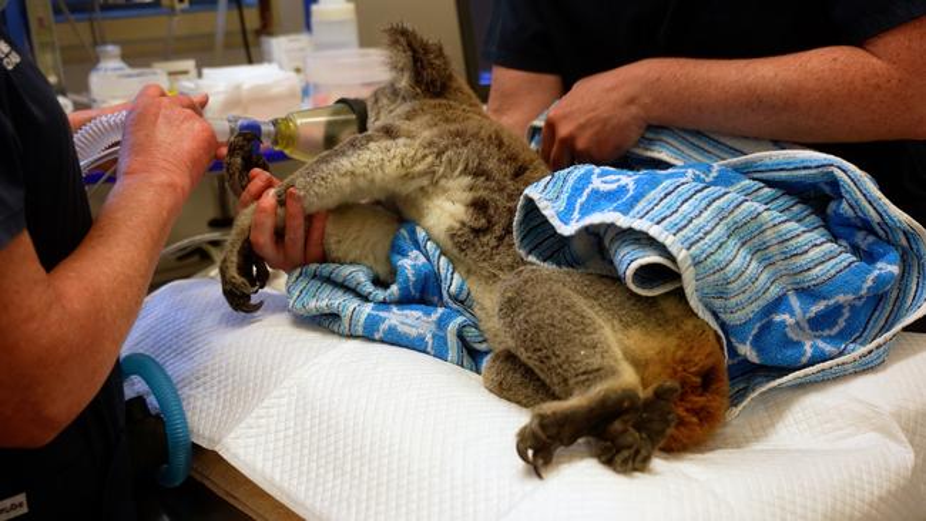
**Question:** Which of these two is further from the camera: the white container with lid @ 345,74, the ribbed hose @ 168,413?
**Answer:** the white container with lid

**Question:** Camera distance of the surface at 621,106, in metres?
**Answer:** roughly 1.58 m

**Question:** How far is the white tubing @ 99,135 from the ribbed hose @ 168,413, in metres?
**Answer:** roughly 0.37 m

